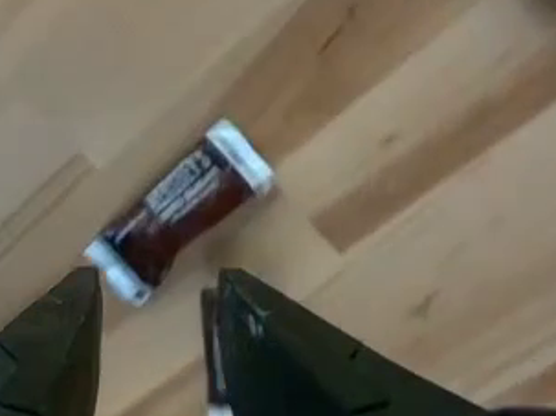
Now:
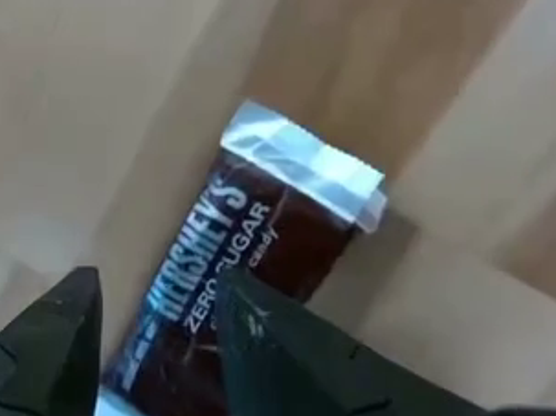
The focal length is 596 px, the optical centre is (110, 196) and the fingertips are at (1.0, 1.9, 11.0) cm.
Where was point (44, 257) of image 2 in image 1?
[95, 151]
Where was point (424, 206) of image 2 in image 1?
[286, 182]
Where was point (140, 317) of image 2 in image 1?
[138, 207]
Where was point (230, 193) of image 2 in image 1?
[203, 158]
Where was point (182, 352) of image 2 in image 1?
[154, 229]
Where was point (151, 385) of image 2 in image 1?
[132, 243]
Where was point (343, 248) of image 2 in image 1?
[246, 198]
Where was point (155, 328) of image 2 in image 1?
[144, 214]
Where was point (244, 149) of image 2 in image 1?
[217, 141]
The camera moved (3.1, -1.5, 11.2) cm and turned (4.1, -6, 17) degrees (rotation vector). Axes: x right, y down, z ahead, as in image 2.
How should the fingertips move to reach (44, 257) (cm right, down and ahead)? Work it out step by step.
In image 1: (95, 151)
Lens distortion: small
Without the rotation = (95, 151) rotated by (-4.1, 6, -17) degrees = (150, 190)
Disparity in x = 150 − 44 = 106 px
Pixels from centre = 150 − 110 = 40 px
Depth = (focal length × move right − pixels from centre × move ahead) / disparity = (596 × 3.1 − 40 × 11.2) / 106 = (1847.6 − 448) / 106 = 1399.6 / 106 = 13.2 cm
Right of the camera = (x − centre x) × depth / focal length = (44 − 110) × 13.2 / 596 = -1.5 cm
Down from the camera = (y − centre y) × depth / focal length = (257 − 196) × 13.2 / 596 = 1.4 cm
From the fingertips = (right, down, depth) − fingertips = (-1.5, 1.4, 13.2) − (1.0, 1.9, 11.0) = (-2.5, -0.5, 2.2) cm
Between the fingers? no
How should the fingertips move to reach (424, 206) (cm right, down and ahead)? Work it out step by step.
In image 1: (286, 182)
Lens distortion: small
Without the rotation = (286, 182) rotated by (-4.1, 6, -17) degrees = (349, 162)
Disparity in x = 349 − 424 = -75 px
Pixels from centre = 349 − 110 = 239 px
Depth = (focal length × move right − pixels from centre × move ahead) / disparity = (596 × 3.1 − 239 × 11.2) / (-75) = (1847.6 − 2676.8) / (-75) = -829.2 / (-75) = 11.1 cm
Right of the camera = (x − centre x) × depth / focal length = (424 − 110) × 11.1 / 596 = 5.8 cm
Down from the camera = (y − centre y) × depth / focal length = (206 − 196) × 11.1 / 596 = 0.2 cm
From the fingertips = (right, down, depth) − fingertips = (5.8, 0.2, 11.1) − (1.0, 1.9, 11.0) = (4.8, -1.7, 0.1) cm
Between the fingers? maybe
